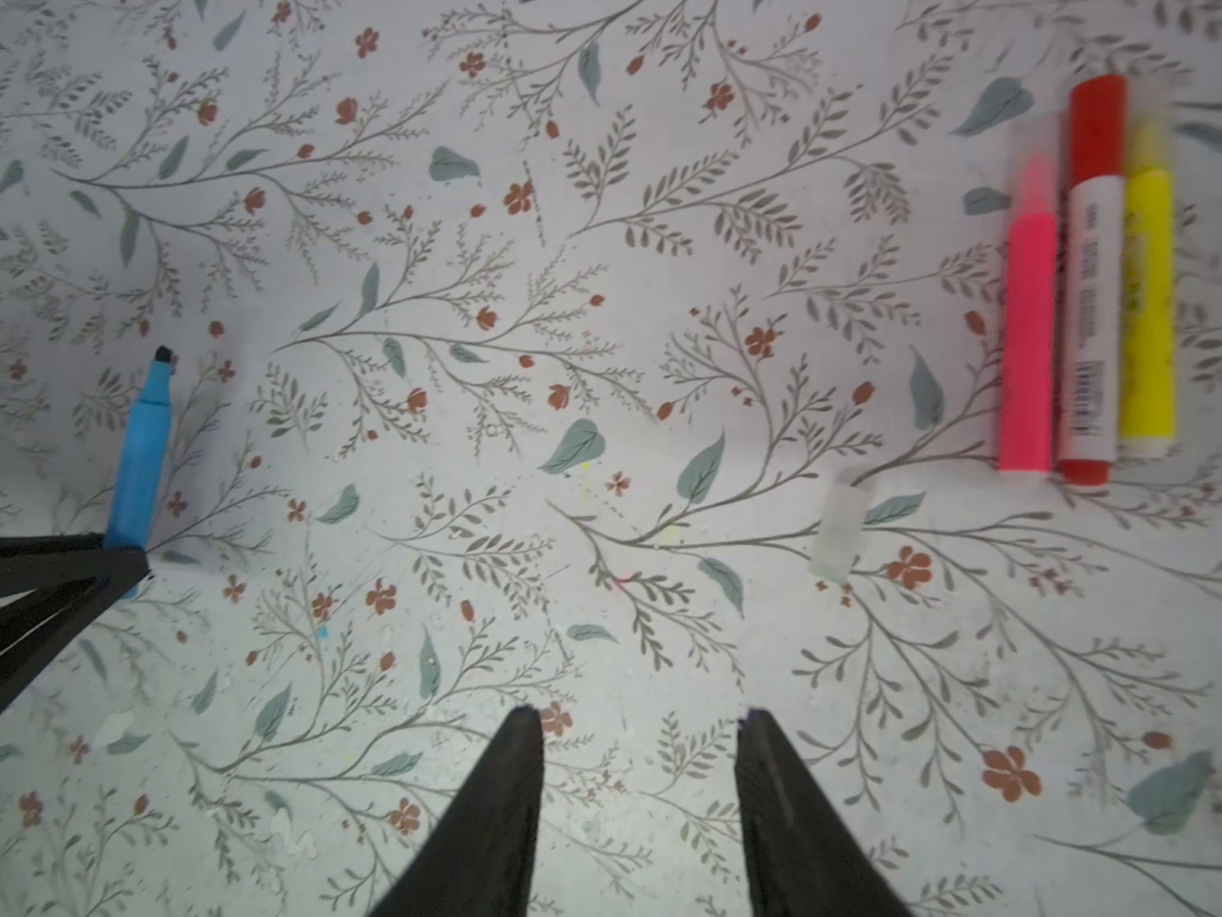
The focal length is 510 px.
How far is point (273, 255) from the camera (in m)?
0.294
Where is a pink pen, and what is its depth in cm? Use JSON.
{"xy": [1029, 334], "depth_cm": 19.3}
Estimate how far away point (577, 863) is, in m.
0.221
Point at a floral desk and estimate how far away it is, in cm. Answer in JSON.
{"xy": [628, 238], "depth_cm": 24.6}
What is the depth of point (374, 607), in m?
0.256
